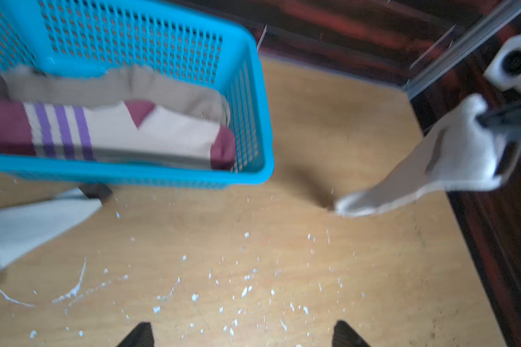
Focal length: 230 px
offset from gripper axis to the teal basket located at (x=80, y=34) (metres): 0.23 left and 0.14 up
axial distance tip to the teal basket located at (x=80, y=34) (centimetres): 35
